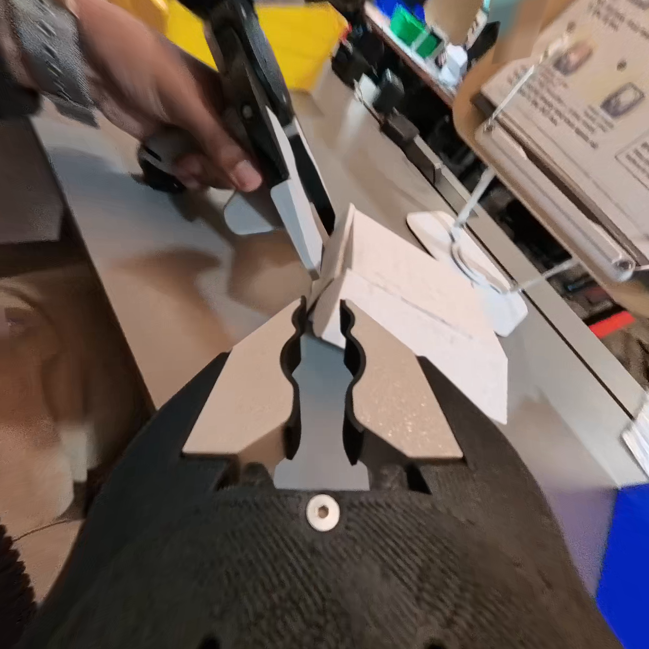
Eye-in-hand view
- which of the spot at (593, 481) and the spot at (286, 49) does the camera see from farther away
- the spot at (286, 49)
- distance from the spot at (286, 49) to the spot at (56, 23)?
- 35.5 cm
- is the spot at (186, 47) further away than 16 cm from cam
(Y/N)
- Y
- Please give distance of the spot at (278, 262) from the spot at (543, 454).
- 33.5 cm
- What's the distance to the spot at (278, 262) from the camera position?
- 24.5 cm
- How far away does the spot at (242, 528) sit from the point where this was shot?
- 4.8 cm
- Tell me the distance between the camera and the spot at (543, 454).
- 28.5 cm
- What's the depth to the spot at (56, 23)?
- 13.8 cm
